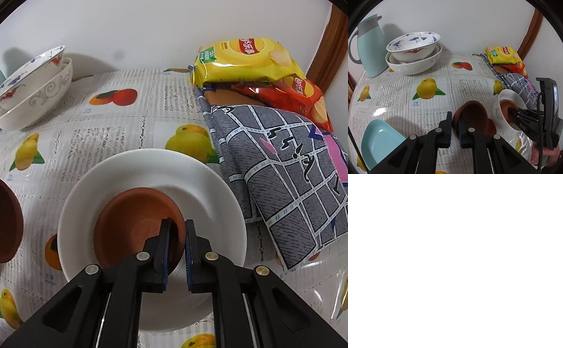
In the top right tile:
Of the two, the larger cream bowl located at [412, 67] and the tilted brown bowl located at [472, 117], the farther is the larger cream bowl.
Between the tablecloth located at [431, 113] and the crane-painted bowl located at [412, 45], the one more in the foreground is the tablecloth.
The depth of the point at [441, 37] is 30.5 cm.
